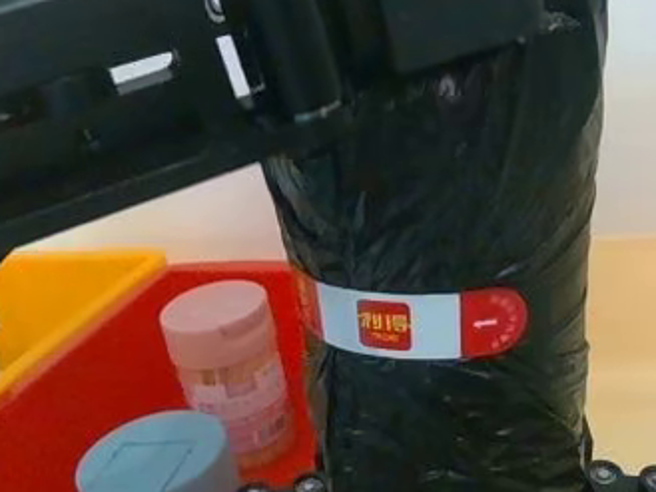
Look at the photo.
Depth of the grey-blue-lidded jar at x=156, y=485 from the viewer in mm? A rough figure will do. Number only.
Answer: 252
Depth of the pink-lidded jar at x=224, y=355 from the viewer in mm? A rough figure will do. Number only.
Answer: 352
Depth of the point at x=655, y=136 from the viewer in mm? A rough figure will do. Number only.
Answer: 396
Depth of the point at x=629, y=116 from the viewer in mm? A rough figure will do. Number only.
Answer: 396
